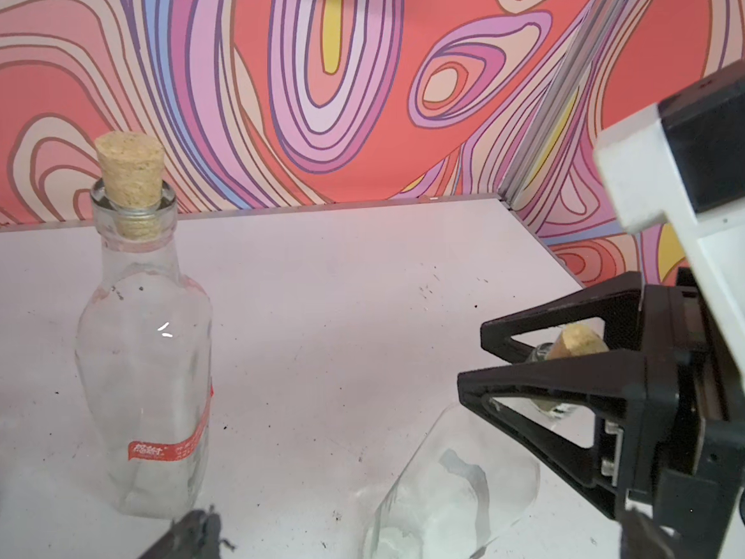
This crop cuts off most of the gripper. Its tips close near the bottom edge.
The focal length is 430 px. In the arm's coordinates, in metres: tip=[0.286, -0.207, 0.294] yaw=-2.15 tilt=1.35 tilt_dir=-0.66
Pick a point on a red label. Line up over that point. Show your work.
Red label: pixel (154, 451)
Where the gripper would land: below the picture
Offset right in the picture ≈ -0.098 m
Offset up in the picture ≈ 0.097 m
Picture right, in the arm's axes = (cos(yaw), sin(yaw)) = (cos(-2.15), sin(-2.15)) = (-0.547, -0.837)
Picture up, in the arm's axes = (-sin(yaw), cos(yaw)) = (0.837, -0.547)
Move = offset right * picture right + offset up * picture up = -0.098 * (-0.547, -0.837) + 0.097 * (0.837, -0.547) = (0.135, 0.029) m
Goal = tip + move = (0.286, -0.207) + (0.135, 0.029) = (0.421, -0.178) m
Distance to move = sqrt(0.135^2 + 0.029^2) = 0.138 m
Lined up before moving (within 0.02 m)? 0.138 >= 0.02, so no
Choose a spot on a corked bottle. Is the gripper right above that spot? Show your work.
Corked bottle: pixel (146, 321)
Where the gripper would land: below the picture
Offset right in the picture ≈ -0.103 m
Offset up in the picture ≈ 0.104 m
Picture right, in the arm's axes = (cos(yaw), sin(yaw)) = (cos(-2.15), sin(-2.15)) = (-0.547, -0.837)
Picture up, in the arm's axes = (-sin(yaw), cos(yaw)) = (0.837, -0.547)
Move = offset right * picture right + offset up * picture up = -0.103 * (-0.547, -0.837) + 0.104 * (0.837, -0.547) = (0.143, 0.029) m
Goal = tip + move = (0.286, -0.207) + (0.143, 0.029) = (0.429, -0.178) m
Distance to move = sqrt(0.143^2 + 0.029^2) = 0.146 m
Lined up (within 0.02 m)? 0.146 >= 0.02, so no
